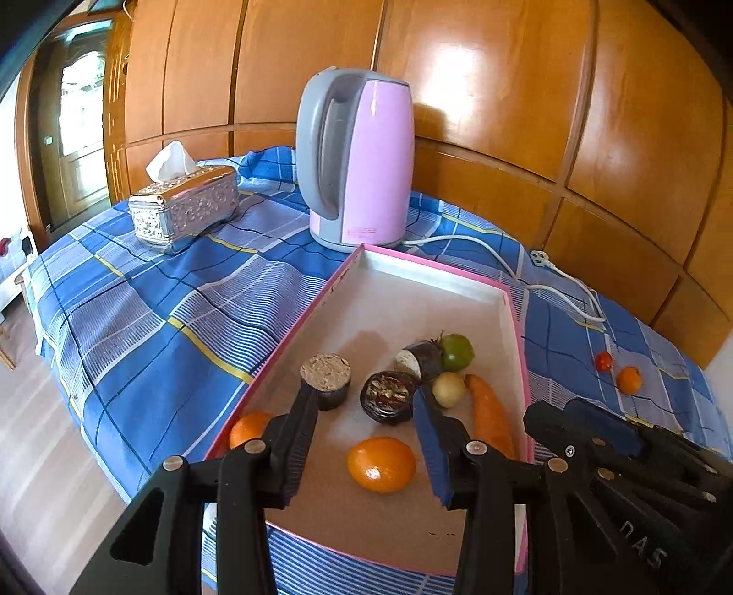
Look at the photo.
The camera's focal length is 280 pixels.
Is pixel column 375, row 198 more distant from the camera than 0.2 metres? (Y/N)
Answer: Y.
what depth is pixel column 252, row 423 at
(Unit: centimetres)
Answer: 14.2 centimetres.
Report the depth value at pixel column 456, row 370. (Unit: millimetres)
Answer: 222 millimetres.
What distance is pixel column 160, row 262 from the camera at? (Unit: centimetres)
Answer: 31.9 centimetres.
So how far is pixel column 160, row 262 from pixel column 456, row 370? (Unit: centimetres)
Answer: 39.8 centimetres.
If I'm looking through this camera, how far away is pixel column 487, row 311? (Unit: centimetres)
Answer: 30.5 centimetres.
